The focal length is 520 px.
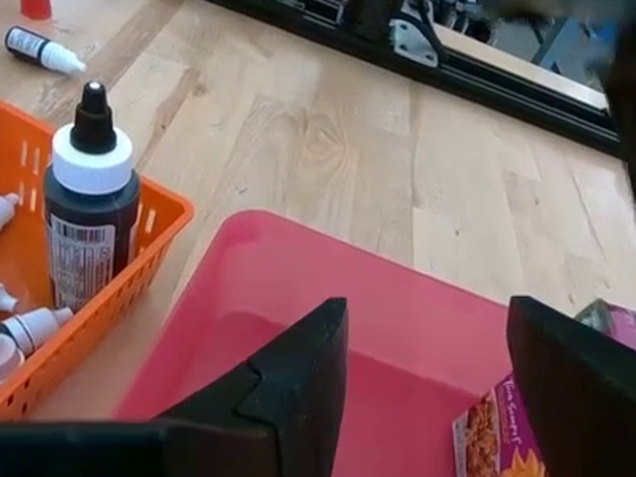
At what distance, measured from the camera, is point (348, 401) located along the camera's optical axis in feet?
0.880

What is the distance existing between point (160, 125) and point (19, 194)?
11.7cm

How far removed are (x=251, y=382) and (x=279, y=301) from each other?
21.3cm

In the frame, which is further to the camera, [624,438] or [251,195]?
[251,195]

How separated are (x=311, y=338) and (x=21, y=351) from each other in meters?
0.182

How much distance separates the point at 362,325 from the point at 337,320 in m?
0.192

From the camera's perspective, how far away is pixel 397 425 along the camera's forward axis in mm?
267

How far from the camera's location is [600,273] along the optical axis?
410 millimetres

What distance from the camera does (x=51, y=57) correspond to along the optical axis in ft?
1.208

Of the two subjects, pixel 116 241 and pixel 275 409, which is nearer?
pixel 275 409

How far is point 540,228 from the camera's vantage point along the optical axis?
426 millimetres

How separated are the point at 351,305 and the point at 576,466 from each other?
0.649 feet

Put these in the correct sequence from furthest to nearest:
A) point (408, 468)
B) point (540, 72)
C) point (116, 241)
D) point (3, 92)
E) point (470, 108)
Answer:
point (540, 72) → point (470, 108) → point (3, 92) → point (408, 468) → point (116, 241)

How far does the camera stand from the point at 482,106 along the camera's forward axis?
1.815 feet

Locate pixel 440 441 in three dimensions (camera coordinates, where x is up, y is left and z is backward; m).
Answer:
(-0.108, -0.065, -0.267)

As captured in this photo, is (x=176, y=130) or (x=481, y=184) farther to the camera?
(x=481, y=184)

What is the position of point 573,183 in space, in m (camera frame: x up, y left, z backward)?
(0.057, -0.264, -0.502)

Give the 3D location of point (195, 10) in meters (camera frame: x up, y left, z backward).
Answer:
(0.219, 0.115, -0.501)

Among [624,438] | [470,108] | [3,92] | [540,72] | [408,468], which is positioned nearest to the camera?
[624,438]

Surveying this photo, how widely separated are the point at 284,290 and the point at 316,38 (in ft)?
1.141

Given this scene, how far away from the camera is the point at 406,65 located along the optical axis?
0.538 m

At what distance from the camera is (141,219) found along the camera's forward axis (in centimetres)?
25.7

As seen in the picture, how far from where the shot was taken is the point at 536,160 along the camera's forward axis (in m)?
0.510
